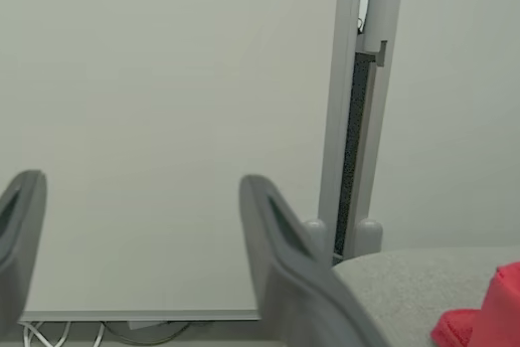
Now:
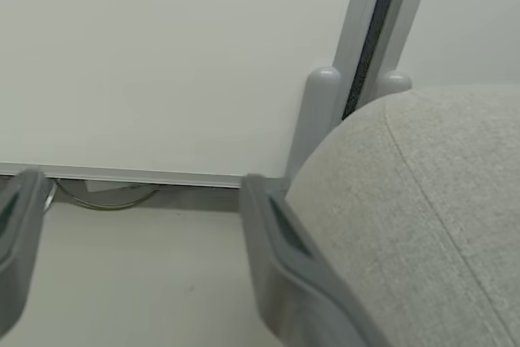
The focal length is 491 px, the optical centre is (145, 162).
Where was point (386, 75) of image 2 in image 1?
[361, 222]
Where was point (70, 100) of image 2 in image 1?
[115, 258]
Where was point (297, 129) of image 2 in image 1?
hidden
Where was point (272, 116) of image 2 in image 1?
hidden
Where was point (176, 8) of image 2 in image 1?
[192, 186]
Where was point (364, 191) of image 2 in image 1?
hidden
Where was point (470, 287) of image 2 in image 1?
out of view
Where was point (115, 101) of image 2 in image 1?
[149, 256]
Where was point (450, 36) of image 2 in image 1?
[405, 189]
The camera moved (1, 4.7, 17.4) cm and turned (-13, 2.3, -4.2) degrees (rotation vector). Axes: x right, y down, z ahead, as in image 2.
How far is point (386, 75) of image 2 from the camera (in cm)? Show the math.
In image 1: (361, 222)
Lens distortion: small
Corrected for the turn = (361, 222) rotated by (13, -2.3, 4.2) degrees = (336, 125)
Disparity in x = 336 − 386 = -50 px
Pixels from centre = 336 − 145 = 191 px
Depth = (focal length × move right − pixels from centre × move ahead) ÷ disparity = (491 × 1 − 191 × 17.4) ÷ (-50) = (491 − 3323.4) ÷ (-50) = -2832.4 ÷ (-50) = 56.6 cm
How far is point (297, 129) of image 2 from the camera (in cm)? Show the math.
In image 1: hidden, so can't triangulate
Depth by eye ≈ 62.4 cm
